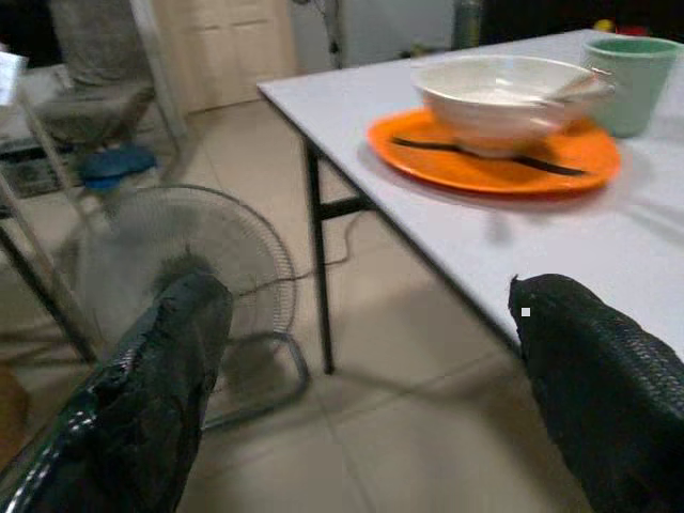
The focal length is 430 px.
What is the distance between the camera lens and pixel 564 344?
7.8cm

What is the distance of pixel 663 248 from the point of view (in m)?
0.296

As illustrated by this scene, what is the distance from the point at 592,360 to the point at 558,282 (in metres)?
0.020

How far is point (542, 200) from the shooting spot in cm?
34.7

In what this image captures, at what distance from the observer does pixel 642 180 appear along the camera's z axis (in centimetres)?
36.9

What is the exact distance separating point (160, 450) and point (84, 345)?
1149 millimetres

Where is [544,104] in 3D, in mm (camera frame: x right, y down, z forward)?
(152, -111, 325)

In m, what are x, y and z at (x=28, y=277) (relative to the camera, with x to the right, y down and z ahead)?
(-0.612, 0.050, 0.842)

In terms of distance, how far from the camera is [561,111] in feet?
1.087

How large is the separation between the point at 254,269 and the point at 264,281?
30 mm

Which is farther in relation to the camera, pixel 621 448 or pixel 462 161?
pixel 462 161

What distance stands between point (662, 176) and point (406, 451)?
679 mm

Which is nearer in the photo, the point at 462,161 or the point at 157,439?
the point at 157,439

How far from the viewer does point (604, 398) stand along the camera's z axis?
0.218 ft

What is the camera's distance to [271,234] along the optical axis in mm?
808

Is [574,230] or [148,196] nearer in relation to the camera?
[574,230]

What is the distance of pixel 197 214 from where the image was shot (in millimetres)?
824

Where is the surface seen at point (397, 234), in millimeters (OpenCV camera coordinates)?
(43, -14, 345)

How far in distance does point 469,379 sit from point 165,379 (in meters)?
0.964

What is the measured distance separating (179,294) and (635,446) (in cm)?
7.8

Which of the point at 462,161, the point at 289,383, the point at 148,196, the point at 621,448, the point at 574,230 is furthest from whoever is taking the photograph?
the point at 289,383

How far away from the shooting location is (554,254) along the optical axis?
0.296 meters

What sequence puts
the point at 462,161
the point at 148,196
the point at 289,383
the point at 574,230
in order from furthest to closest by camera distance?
the point at 289,383 → the point at 148,196 → the point at 462,161 → the point at 574,230
